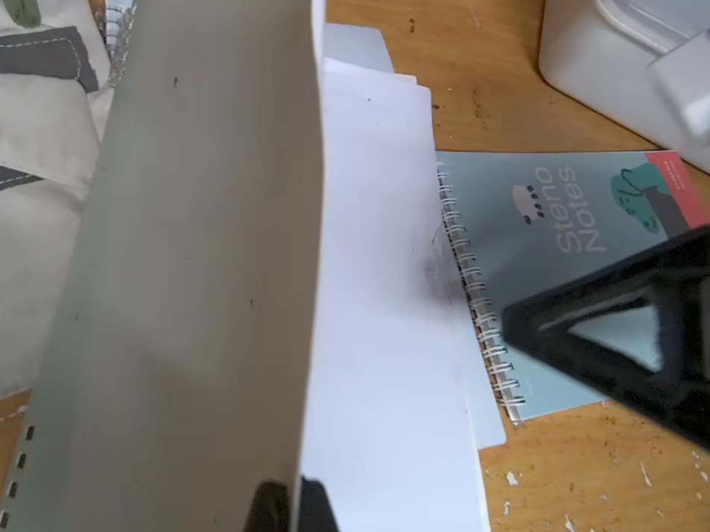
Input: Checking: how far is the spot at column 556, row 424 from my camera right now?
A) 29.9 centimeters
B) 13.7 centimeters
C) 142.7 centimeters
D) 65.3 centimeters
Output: A)
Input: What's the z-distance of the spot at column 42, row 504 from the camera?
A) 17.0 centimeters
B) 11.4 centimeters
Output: A)
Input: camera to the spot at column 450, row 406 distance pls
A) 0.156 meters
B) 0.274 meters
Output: B)
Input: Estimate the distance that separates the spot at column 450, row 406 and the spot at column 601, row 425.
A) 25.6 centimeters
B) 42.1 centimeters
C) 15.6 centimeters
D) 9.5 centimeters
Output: D)
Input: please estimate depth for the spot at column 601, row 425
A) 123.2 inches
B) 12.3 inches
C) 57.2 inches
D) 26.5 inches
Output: B)
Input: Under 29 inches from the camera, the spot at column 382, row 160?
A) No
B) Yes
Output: B)
